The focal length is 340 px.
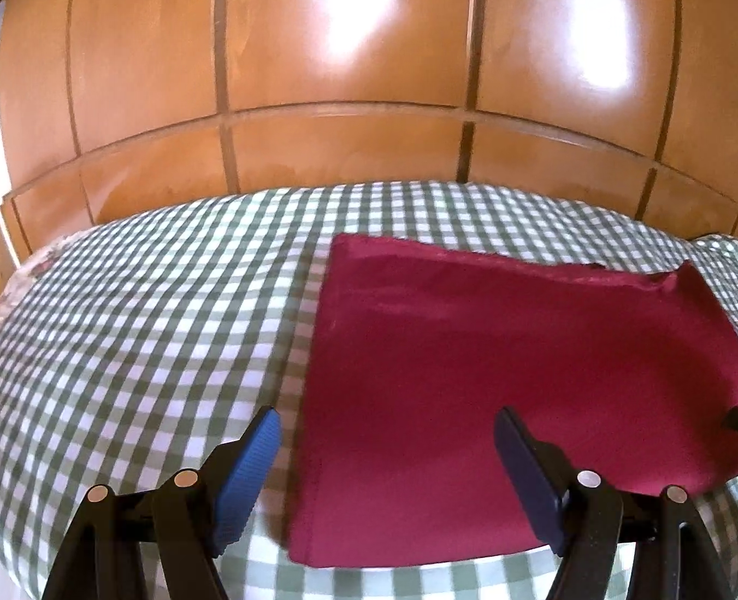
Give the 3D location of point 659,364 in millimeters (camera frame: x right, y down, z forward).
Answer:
(250, 50, 207)

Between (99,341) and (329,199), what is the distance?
34.8 centimetres

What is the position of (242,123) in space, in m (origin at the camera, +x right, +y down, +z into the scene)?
(-0.210, -0.293, 0.475)

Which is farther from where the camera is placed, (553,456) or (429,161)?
(429,161)

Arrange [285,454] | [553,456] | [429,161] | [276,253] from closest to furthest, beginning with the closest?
[553,456] < [285,454] < [276,253] < [429,161]

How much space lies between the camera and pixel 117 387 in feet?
0.712

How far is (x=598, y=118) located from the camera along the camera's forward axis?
0.421m

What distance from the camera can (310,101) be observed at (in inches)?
18.03

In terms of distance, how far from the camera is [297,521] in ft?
0.433

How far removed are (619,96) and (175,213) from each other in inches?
30.44

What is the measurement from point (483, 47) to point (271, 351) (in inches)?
20.01

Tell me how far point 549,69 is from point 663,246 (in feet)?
1.168

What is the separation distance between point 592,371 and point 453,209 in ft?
0.972

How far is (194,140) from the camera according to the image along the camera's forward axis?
485mm

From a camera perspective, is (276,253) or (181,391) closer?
(181,391)

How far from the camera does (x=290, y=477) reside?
0.171 m

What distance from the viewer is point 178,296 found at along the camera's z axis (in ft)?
1.020

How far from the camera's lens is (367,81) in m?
0.436

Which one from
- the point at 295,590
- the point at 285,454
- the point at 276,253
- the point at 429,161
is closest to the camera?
the point at 295,590

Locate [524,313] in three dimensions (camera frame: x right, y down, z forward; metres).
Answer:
(0.126, 0.009, 0.253)

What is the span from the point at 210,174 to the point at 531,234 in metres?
0.529

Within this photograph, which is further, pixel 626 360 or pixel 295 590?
pixel 626 360

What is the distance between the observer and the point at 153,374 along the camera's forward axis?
23.1cm
